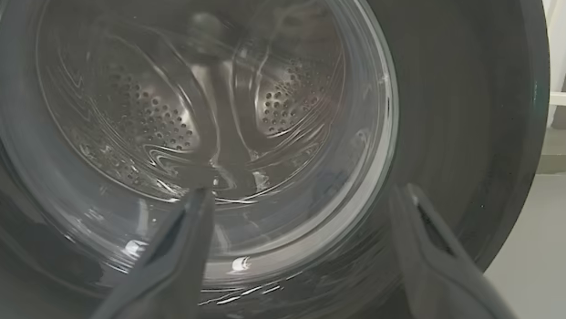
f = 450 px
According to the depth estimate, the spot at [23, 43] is 353 mm from the camera.
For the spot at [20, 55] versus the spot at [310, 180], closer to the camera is the spot at [20, 55].
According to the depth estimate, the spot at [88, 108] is 404 mm from the camera.
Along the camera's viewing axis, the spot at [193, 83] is 408 mm out.
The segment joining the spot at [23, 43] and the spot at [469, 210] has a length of 369 mm.
